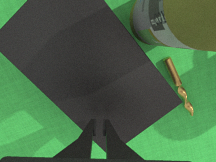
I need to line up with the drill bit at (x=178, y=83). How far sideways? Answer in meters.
0.084 right
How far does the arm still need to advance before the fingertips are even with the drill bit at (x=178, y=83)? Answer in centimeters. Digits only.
3.6
